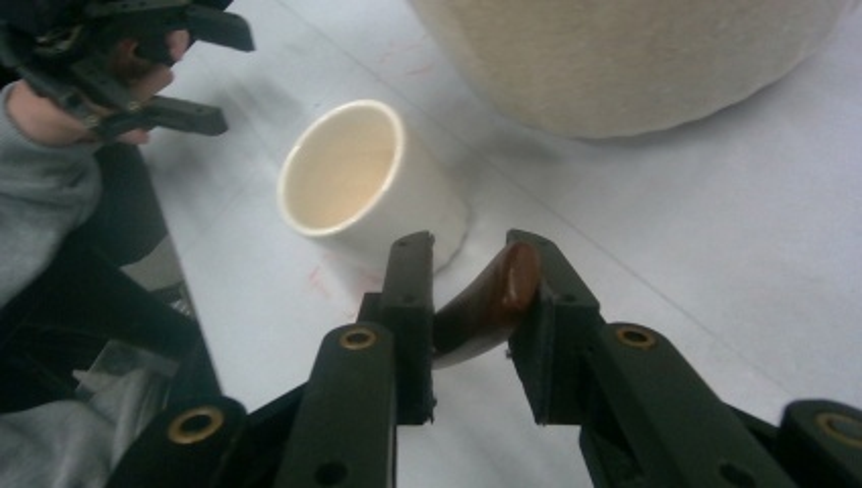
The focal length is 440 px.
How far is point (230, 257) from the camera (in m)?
0.302
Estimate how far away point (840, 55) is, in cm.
16.8
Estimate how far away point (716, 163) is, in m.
0.175
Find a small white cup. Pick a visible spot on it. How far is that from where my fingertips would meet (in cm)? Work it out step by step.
Where the fingertips would meet: pixel (465, 269), depth ≈ 11.2 cm
Small white cup: pixel (354, 196), depth ≈ 22.3 cm
Ahead = object depth − fingertip depth = 22.3 − 11.2 = 11.1 cm
Right of the fingertips ≈ -4.7 cm
Down from the fingertips ≈ -3.0 cm
Straight-line distance = √(ahead² + right² + down²) = √(11.1² + (-4.7)² + (-3.0)²) = 12.4 cm
